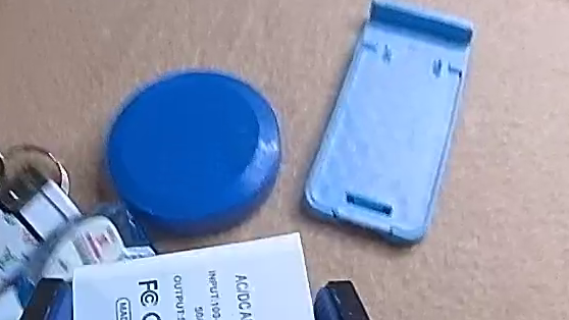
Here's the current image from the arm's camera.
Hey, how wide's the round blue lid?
About 4.9 centimeters.

